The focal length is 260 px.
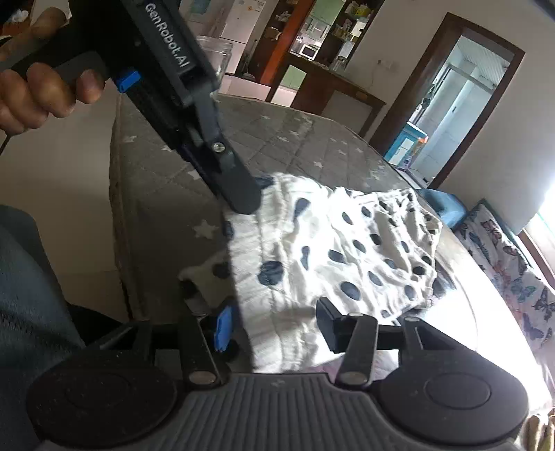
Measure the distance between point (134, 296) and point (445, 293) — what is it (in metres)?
0.49

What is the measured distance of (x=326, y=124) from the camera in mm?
817

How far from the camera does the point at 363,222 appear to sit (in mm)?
412

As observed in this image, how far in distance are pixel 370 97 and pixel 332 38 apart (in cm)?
152.1

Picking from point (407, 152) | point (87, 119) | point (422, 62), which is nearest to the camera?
point (87, 119)

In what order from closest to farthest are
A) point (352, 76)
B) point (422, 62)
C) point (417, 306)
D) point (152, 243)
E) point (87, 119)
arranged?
point (152, 243) → point (417, 306) → point (87, 119) → point (422, 62) → point (352, 76)

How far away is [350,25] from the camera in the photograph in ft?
8.71

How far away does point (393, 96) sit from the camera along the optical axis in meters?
2.37

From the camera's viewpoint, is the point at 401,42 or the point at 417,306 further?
the point at 401,42

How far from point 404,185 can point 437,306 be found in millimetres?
485

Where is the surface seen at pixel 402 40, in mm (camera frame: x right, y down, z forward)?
(1430, -2325, 2048)

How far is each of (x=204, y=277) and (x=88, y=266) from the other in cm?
90.9

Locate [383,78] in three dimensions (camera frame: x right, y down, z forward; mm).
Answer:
(1220, -1922, 2411)

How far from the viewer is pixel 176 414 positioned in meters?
0.04

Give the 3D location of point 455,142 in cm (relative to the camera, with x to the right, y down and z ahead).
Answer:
(339.8, -191.7, 384.7)

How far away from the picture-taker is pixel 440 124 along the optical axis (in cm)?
396.9

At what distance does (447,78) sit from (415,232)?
17.029 ft

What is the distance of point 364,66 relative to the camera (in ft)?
8.41

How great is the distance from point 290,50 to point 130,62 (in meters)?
5.34

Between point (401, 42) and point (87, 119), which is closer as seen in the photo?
point (87, 119)

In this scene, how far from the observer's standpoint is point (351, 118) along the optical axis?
2.80 meters

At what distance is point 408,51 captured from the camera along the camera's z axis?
6.722 ft

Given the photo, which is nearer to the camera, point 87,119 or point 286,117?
point 286,117
